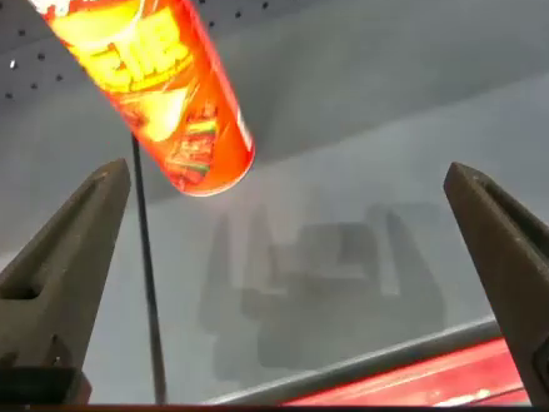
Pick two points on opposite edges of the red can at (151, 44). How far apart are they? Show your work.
True span ≈ 6.0 cm
Edge pixels: (99, 86), (195, 10)
Span in pixels = sqrt((195 - 99)^2 + (86 - 10)^2) = 122 px
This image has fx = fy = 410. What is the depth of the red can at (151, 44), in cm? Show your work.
Distance = focal length * true span / span in pixels = 410 * 6.0 / 122 = 20.2 cm
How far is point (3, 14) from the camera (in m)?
0.325
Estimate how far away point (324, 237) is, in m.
0.251
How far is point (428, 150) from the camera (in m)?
0.267
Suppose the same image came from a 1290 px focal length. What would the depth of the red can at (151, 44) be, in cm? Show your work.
Distance = focal length * true span / span in pixels = 1290 * 6.0 / 122 = 63.4 cm
